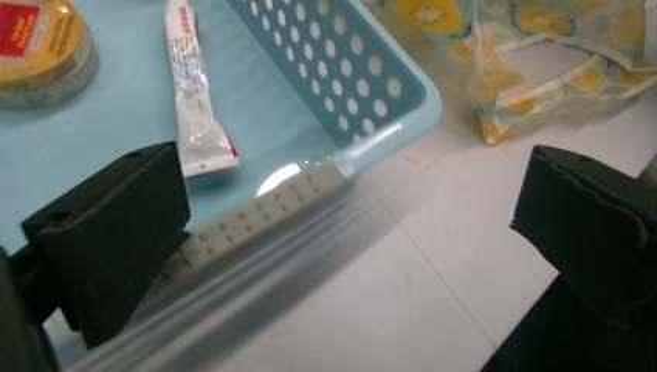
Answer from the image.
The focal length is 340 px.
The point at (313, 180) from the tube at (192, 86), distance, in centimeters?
11.6 centimeters
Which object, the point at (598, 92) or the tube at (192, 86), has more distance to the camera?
the point at (598, 92)
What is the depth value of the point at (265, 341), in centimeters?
16.6 centimeters
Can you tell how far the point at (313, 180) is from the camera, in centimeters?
11.8 centimeters
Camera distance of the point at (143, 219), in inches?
2.8 inches
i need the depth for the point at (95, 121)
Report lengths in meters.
0.188 meters
